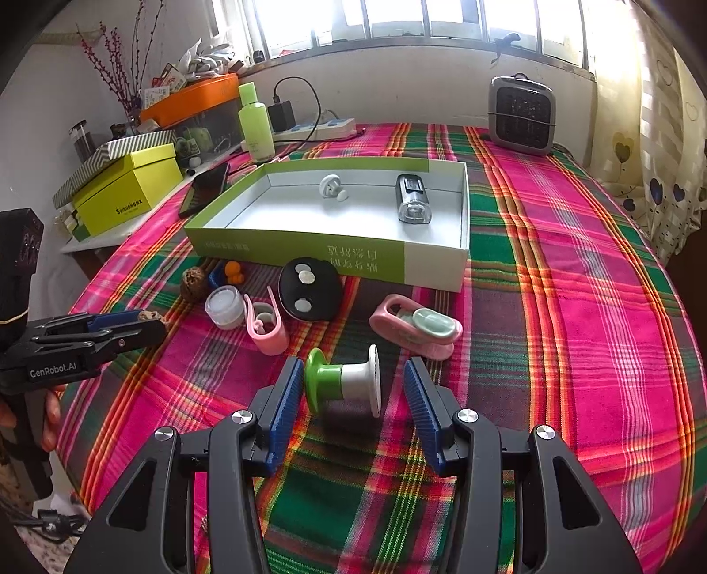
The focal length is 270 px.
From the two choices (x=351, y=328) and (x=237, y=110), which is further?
(x=237, y=110)

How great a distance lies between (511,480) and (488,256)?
155 millimetres

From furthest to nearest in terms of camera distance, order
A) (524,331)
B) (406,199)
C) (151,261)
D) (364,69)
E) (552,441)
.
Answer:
(364,69), (151,261), (406,199), (524,331), (552,441)

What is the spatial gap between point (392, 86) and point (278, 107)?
0.28m

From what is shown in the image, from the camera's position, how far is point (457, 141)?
39.0 centimetres

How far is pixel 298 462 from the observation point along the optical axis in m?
0.11

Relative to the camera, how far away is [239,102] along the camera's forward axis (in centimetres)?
57.4

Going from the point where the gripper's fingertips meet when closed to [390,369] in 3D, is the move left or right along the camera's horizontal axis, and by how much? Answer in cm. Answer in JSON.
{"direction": "right", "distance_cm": 2.0}

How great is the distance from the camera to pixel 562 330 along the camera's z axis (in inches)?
5.28

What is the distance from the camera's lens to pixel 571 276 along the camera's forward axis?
161mm

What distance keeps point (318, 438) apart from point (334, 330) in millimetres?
66

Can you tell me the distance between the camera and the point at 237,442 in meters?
0.07

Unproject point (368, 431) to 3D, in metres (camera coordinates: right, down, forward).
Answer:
(0.008, 0.065, 0.120)

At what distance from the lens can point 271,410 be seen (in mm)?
82

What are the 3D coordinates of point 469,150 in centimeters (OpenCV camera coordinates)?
(18.6, -23.0, 35.5)

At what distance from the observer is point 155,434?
0.06 metres

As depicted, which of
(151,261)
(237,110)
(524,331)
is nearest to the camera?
(524,331)

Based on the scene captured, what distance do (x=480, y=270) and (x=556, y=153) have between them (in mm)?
433

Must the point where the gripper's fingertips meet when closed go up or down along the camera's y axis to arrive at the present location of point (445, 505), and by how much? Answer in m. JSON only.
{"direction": "down", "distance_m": 0.056}

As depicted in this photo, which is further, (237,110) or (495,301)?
(237,110)

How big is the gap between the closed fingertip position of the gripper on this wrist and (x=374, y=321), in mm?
32

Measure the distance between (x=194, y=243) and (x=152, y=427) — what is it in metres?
0.17

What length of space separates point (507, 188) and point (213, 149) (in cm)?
66.6

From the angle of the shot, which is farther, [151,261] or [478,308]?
[151,261]

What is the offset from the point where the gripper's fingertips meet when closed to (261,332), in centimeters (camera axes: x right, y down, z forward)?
(-5.5, -1.5, 2.8)

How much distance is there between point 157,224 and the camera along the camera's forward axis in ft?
1.14

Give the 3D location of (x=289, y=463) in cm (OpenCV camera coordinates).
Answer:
(-3.0, 8.1, 11.2)
